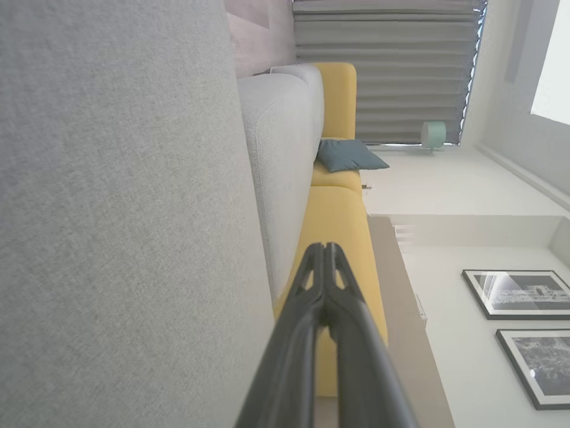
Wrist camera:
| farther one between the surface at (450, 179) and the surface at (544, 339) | the surface at (450, 179) |
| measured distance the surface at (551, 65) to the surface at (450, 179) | 1.27 meters |
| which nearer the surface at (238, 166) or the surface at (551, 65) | the surface at (238, 166) |
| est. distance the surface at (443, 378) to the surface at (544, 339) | 0.62 meters |
